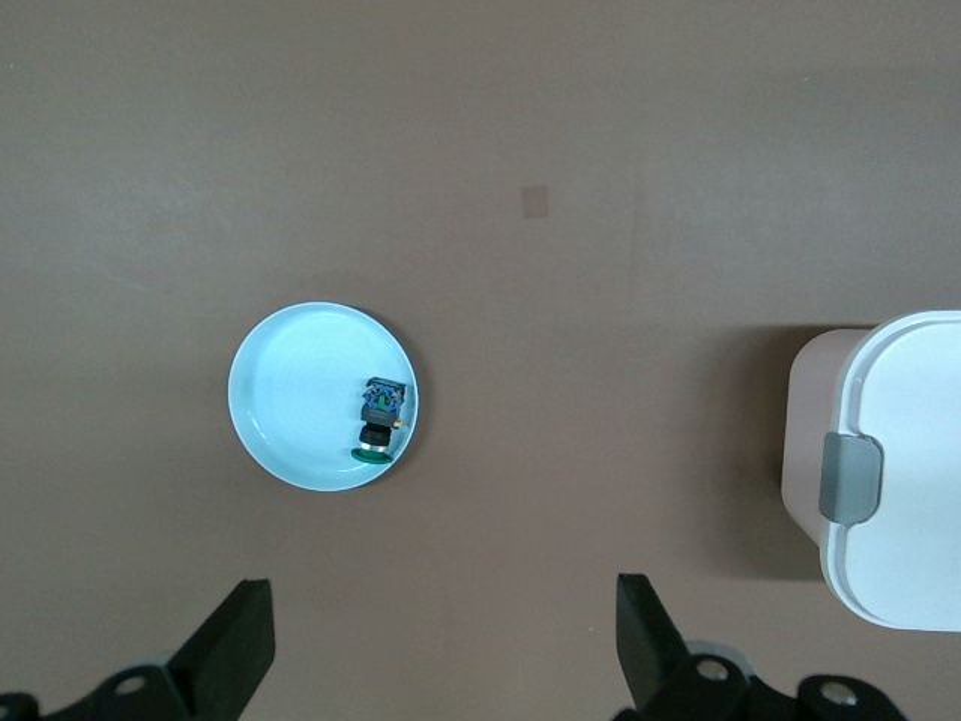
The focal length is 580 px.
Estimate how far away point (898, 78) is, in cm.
51.0
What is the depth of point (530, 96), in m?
0.524
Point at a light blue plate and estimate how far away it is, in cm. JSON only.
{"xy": [302, 368], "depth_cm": 56.8}
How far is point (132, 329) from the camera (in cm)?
57.1
